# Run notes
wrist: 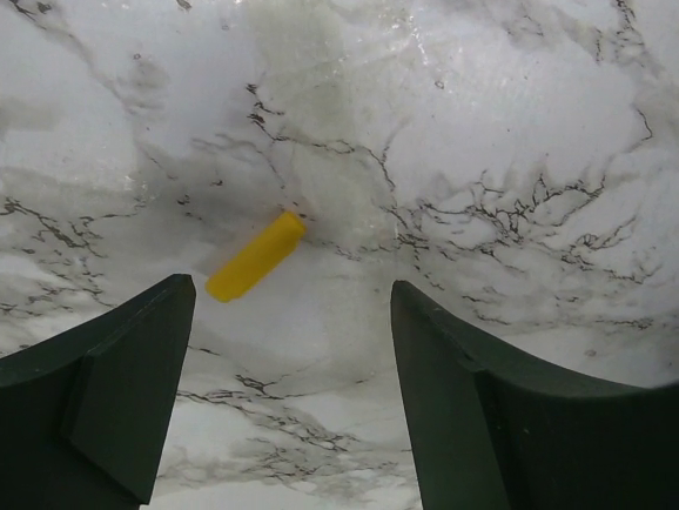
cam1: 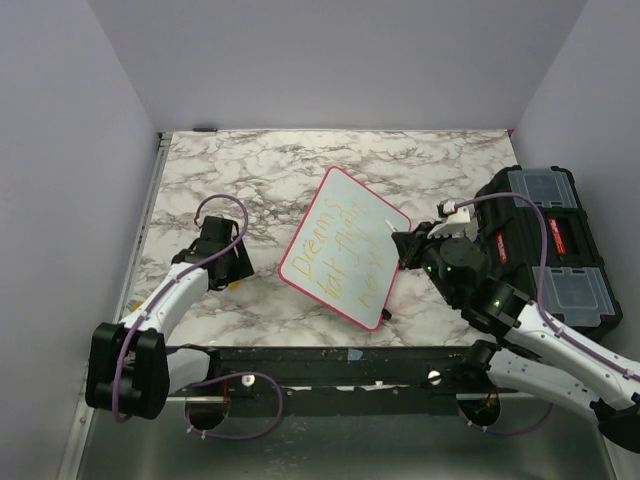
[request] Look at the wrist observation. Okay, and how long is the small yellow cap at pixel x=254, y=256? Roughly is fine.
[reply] 2 in
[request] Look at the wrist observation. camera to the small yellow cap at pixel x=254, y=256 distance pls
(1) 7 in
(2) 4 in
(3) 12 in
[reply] 1
